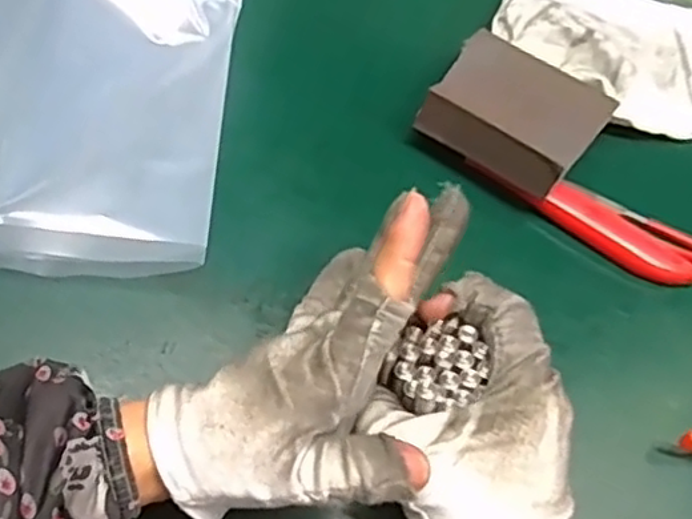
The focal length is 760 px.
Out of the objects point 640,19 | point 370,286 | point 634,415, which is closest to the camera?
point 370,286

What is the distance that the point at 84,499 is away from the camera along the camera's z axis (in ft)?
0.836

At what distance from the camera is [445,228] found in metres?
0.307

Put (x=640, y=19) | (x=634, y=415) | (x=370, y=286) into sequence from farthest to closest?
(x=640, y=19)
(x=634, y=415)
(x=370, y=286)

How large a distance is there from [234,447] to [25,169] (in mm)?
185

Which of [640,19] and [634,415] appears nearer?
[634,415]

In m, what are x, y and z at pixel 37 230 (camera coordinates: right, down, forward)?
(-0.145, -0.013, 0.337)

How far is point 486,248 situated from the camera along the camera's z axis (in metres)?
0.409

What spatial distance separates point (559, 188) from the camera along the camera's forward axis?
0.420 meters

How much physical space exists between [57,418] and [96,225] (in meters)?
0.110

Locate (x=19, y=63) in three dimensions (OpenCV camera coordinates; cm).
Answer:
(-17.5, -10.5, 38.7)

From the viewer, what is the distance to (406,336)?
1.021 feet

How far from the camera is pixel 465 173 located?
16.69 inches

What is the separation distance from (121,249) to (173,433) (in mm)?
105

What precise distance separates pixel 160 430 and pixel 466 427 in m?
0.112

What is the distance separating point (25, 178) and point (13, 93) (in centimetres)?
5.9

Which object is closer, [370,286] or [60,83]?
[370,286]

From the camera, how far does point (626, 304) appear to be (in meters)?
0.403

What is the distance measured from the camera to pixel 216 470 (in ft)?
0.872

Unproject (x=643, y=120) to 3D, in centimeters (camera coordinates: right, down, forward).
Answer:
(15.1, -7.2, 44.4)

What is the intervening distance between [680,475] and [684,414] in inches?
1.13

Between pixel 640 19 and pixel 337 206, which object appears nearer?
pixel 337 206

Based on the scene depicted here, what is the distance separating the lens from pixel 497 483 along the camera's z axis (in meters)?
0.281
